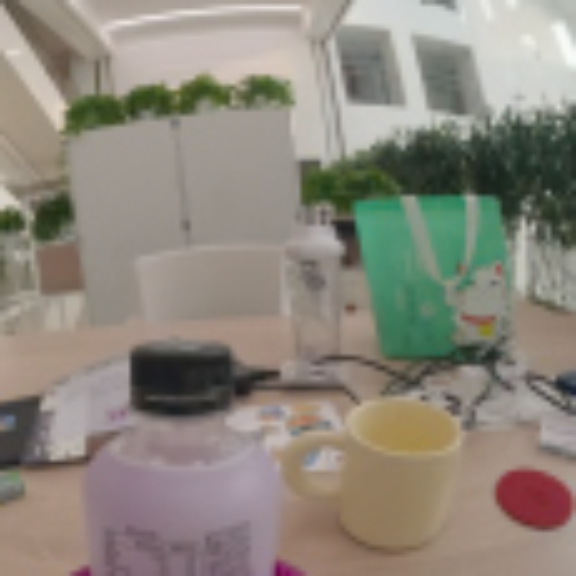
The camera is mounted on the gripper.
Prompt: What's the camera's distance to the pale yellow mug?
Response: 27cm

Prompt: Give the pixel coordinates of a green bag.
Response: [428, 267]

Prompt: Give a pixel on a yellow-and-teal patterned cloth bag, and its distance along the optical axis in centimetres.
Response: I can't find the yellow-and-teal patterned cloth bag in this picture.

